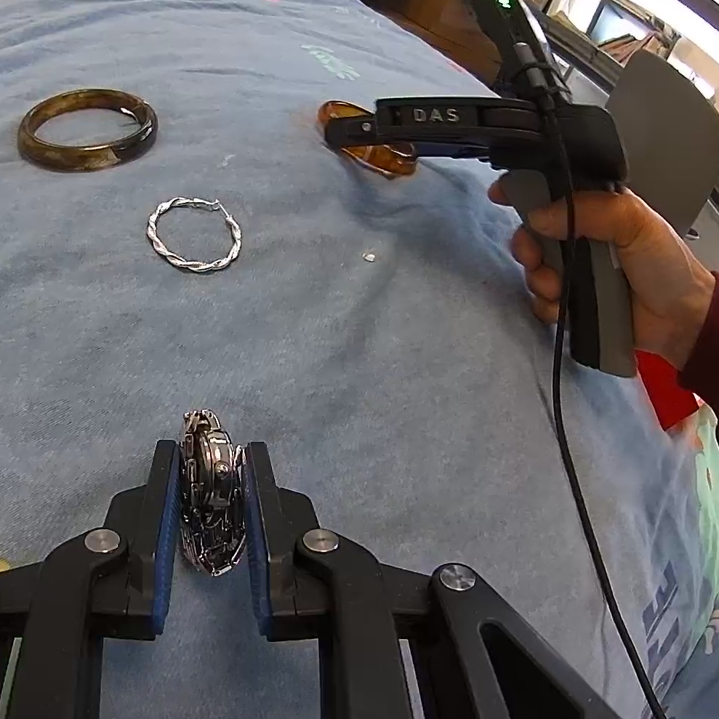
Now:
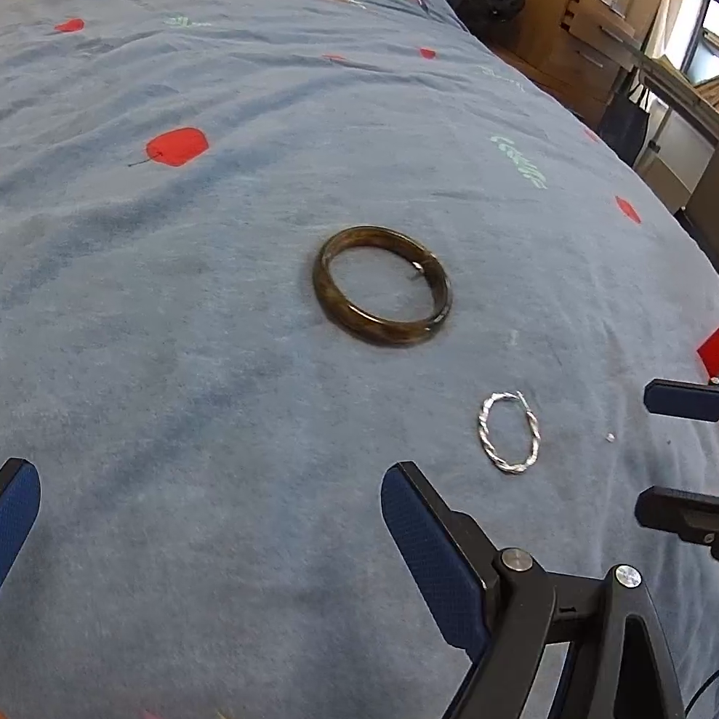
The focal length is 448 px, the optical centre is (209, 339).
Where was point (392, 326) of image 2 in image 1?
[71, 151]
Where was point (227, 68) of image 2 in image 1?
[35, 7]
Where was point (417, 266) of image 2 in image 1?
[129, 113]
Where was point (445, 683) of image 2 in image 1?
[65, 498]
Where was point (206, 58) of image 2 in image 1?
[23, 2]
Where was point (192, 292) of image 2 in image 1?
out of view
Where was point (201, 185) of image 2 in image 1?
out of view
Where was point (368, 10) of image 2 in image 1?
out of view
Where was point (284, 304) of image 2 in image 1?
out of view
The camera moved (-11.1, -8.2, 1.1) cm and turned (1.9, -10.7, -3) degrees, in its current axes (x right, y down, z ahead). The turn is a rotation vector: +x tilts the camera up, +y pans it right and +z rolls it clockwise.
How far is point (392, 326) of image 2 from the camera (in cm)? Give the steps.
Same point in image 1: (71, 151)
Lens distortion: too large to triangulate
Depth ≈ 19.7 cm
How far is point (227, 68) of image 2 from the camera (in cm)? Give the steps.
Same point in image 1: (35, 7)
Lens distortion: too large to triangulate
Depth ≈ 37.1 cm
